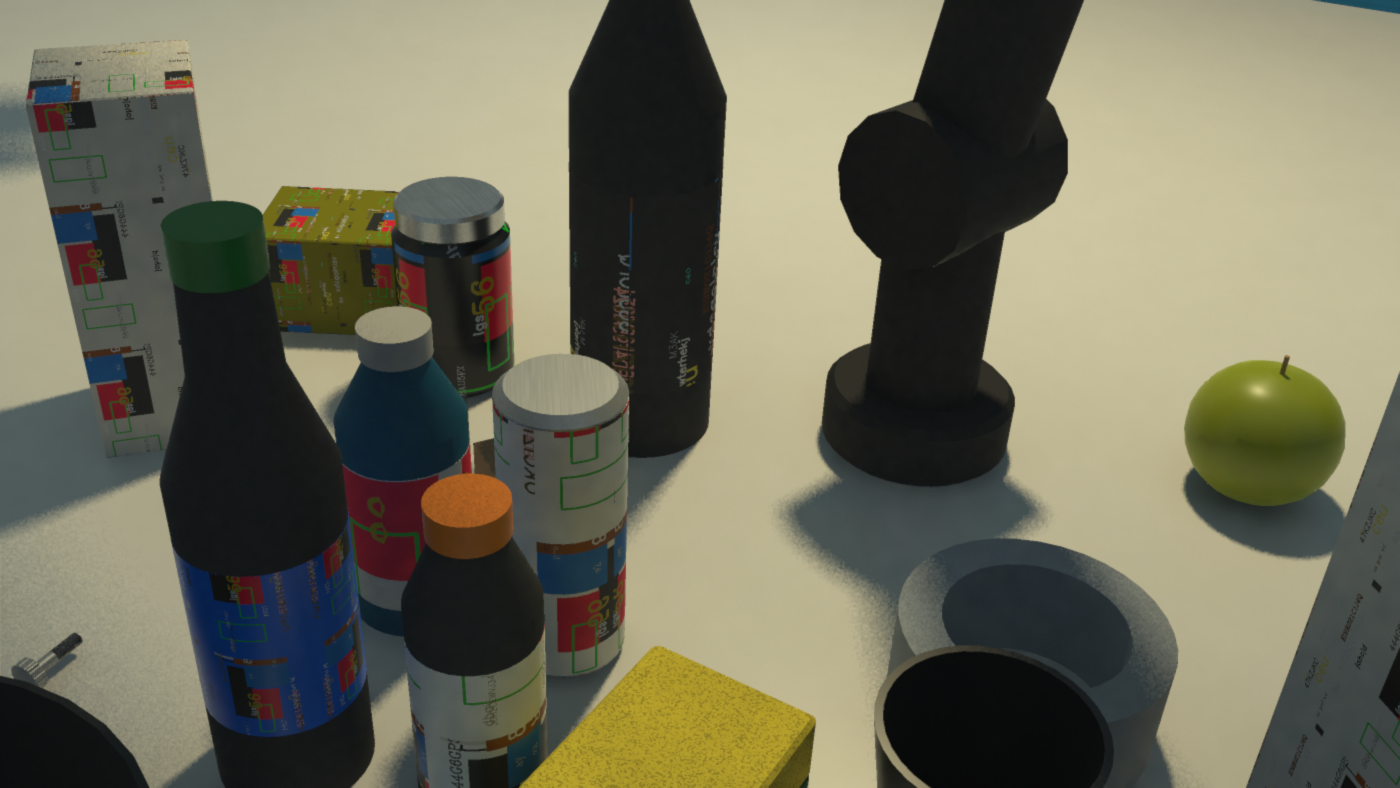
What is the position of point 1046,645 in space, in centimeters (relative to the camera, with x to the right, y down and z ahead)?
(15.3, 11.1, 60.7)

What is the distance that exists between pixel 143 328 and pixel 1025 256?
1.876 feet

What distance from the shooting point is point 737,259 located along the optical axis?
927mm

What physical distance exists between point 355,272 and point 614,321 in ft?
0.645

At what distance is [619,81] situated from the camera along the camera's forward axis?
626mm

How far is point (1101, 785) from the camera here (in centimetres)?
44.0

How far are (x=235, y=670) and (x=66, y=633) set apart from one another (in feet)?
0.525

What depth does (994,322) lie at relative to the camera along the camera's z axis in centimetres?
86.8

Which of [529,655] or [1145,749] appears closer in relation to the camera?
[529,655]

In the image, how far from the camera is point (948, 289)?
0.673m

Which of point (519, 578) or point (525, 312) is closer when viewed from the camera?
point (519, 578)

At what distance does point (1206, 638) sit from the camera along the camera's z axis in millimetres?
625

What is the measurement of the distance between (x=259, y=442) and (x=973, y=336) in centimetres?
37.9

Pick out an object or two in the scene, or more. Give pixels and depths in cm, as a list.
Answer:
- box (113, 213): 64.1 cm
- bottle (395, 453): 55.2 cm

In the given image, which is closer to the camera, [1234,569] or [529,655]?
[529,655]

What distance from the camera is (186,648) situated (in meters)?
0.592

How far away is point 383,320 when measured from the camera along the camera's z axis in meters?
0.554

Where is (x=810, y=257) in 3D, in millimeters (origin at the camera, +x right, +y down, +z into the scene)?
(75, -93, 934)
